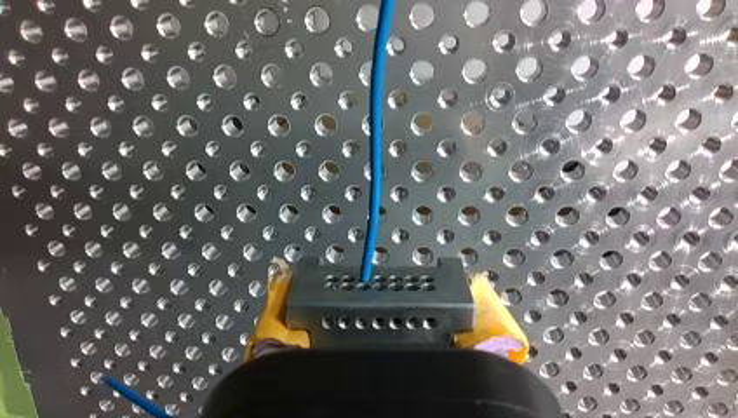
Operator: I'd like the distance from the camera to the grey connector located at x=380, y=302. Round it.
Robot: 11 centimeters
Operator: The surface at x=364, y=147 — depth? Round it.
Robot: 22 centimeters
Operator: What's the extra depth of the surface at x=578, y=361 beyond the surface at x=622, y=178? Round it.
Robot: 4 centimeters
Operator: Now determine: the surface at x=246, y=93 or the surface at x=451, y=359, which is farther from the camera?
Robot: the surface at x=246, y=93
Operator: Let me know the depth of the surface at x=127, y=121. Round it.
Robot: 23 centimeters
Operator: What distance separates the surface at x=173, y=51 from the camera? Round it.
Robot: 21 centimeters
